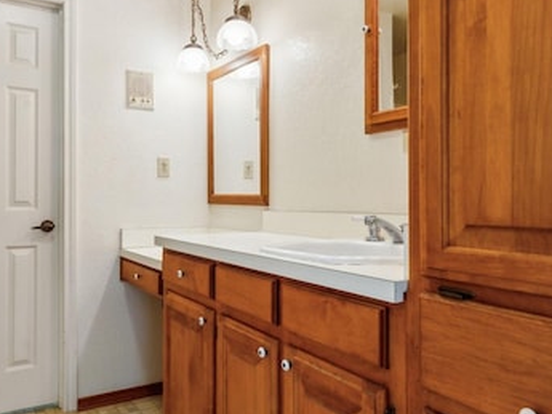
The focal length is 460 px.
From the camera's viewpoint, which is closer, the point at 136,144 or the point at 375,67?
the point at 375,67

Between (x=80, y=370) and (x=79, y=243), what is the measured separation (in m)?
0.63

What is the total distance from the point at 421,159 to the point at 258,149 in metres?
1.39

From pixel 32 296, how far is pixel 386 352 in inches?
74.8

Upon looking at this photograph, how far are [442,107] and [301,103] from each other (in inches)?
46.1

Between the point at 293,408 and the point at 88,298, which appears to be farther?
the point at 88,298

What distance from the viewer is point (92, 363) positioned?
7.45 feet

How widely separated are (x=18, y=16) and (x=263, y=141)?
52.7 inches

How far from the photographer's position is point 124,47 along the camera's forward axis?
2.34 meters

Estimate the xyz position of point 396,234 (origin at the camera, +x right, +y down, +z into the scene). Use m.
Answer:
(0.36, 0.08, 1.45)

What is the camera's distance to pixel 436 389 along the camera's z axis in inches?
32.9

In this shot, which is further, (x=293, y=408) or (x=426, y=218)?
(x=293, y=408)

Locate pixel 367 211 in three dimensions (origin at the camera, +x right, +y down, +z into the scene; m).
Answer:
(0.31, 0.02, 1.67)

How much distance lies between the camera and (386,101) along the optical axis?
1588 millimetres

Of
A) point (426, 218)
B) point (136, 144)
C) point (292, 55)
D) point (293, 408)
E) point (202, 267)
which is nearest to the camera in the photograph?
point (426, 218)

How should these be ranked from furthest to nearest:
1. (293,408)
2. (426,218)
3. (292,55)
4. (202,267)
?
(292,55)
(202,267)
(293,408)
(426,218)

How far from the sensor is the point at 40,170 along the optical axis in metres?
2.18

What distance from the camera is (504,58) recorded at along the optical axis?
74 cm

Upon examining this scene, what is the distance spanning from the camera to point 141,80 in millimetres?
2388

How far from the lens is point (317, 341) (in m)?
1.06

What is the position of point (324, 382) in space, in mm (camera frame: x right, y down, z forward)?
(102, 392, 1054)

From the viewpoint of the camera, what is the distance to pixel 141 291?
2.43m

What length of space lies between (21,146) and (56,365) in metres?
1.10
